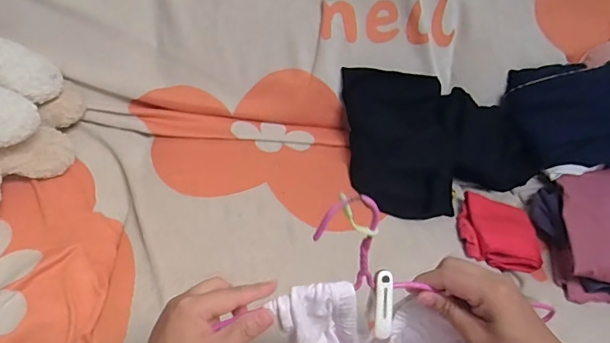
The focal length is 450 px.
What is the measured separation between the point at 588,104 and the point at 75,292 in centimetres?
97.3

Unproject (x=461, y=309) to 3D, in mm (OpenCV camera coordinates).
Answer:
(136, 121, 419)

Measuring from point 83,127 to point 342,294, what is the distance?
2.274 feet

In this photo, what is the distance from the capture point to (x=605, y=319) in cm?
76.2

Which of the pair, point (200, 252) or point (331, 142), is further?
point (331, 142)

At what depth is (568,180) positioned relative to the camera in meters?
0.849

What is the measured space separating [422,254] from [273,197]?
270 millimetres

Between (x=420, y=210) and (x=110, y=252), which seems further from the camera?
(x=420, y=210)

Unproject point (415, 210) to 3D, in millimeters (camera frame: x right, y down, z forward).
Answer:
(197, 68, 842)

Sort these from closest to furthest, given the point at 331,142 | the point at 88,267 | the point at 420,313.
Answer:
the point at 420,313 < the point at 88,267 < the point at 331,142

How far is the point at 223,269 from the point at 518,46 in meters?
0.787

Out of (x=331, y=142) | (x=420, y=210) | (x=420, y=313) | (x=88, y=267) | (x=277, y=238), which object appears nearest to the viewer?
(x=420, y=313)

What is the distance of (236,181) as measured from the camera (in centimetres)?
87.4

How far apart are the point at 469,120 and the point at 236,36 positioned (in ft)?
1.653

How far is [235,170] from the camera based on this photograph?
88.4 cm

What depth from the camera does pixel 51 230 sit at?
68.0cm

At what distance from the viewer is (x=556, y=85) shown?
95.5cm

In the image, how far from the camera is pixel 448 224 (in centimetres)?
83.6

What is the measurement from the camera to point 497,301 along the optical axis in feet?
1.316

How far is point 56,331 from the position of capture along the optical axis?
1.975ft

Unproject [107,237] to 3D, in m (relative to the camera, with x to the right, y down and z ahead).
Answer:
(-0.325, 0.108, 0.709)

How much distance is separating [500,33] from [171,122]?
28.97 inches

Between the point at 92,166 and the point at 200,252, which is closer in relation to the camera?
the point at 200,252
